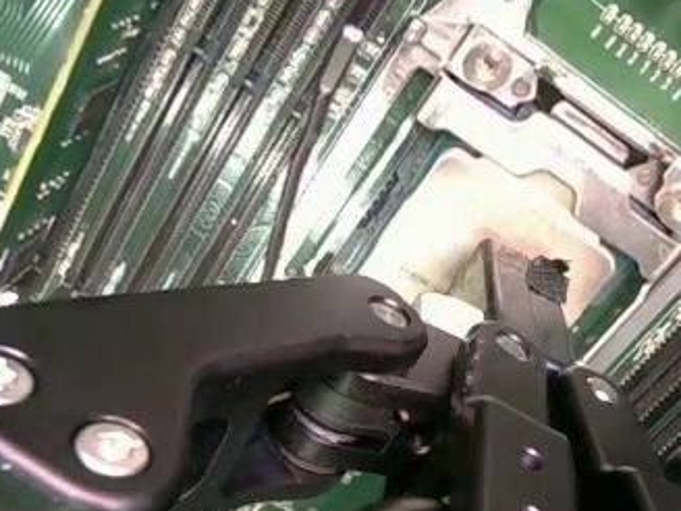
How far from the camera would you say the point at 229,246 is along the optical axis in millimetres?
176

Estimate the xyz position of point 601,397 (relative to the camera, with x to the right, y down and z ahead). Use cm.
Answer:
(4.0, 2.2, 12.2)

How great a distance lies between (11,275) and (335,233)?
0.063m

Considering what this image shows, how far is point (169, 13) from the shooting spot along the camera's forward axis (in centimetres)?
15.5

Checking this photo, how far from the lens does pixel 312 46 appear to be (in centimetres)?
15.7

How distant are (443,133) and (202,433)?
3.16 inches

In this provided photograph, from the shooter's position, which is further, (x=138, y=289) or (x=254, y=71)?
(x=138, y=289)

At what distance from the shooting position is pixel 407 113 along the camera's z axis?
0.159 meters

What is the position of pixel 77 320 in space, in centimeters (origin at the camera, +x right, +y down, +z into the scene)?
(-2.6, 0.7, 8.5)

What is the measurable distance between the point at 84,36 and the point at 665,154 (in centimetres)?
10.1

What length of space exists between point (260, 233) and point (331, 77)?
3.6cm

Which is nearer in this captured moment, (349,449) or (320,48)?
(349,449)

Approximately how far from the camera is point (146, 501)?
6.8 centimetres

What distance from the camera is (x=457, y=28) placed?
0.151 meters

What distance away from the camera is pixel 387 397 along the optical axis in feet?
0.362

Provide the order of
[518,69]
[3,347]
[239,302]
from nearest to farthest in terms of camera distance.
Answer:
[3,347] → [239,302] → [518,69]

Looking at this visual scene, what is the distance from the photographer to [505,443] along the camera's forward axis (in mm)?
91

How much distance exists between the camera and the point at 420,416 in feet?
0.371

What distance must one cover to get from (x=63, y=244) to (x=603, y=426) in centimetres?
11.8

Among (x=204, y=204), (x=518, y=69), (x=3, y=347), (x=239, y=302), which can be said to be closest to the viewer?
(x=3, y=347)

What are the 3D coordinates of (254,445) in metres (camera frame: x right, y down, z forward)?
(-0.011, 0.025, 0.108)

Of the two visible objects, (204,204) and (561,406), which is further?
(204,204)

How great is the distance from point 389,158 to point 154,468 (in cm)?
10.2
